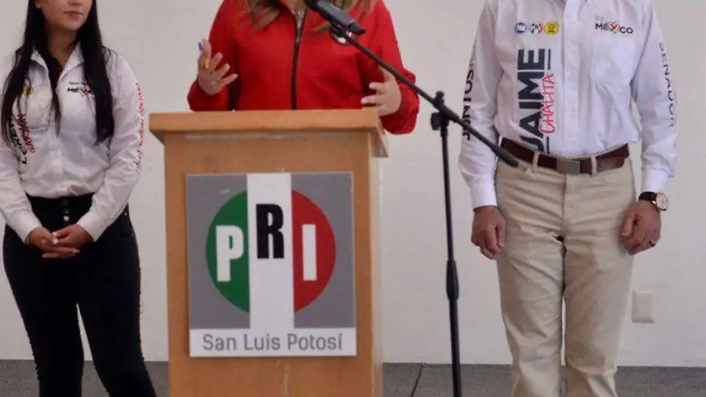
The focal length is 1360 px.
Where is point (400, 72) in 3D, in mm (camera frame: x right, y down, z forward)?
(106, -281, 3023)

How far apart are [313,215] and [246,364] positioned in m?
0.33

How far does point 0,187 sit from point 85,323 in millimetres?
408

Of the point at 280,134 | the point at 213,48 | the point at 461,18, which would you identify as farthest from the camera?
the point at 461,18

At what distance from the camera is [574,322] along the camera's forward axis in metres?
3.40

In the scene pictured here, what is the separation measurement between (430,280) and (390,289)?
0.16 m

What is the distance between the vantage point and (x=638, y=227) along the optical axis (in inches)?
131

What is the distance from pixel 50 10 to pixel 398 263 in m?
2.19

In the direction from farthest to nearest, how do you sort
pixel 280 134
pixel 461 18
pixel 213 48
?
pixel 461 18 → pixel 213 48 → pixel 280 134

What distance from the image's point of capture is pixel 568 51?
11.0ft

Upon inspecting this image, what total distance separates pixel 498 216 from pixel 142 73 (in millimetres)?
2318

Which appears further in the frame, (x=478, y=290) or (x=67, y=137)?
(x=478, y=290)

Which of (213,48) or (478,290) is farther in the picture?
(478,290)

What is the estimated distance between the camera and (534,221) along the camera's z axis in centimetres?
336

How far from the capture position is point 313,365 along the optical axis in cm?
271

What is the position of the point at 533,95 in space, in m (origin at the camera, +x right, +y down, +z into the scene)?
(0.44, -0.25, 3.36)

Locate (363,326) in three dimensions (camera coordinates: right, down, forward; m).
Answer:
(0.02, 0.25, 2.72)

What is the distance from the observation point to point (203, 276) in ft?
8.80

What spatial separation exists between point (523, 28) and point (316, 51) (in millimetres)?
535

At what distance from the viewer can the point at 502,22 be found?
11.2ft

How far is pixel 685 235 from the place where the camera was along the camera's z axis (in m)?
5.14

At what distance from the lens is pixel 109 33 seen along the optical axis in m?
5.32

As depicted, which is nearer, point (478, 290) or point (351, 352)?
point (351, 352)
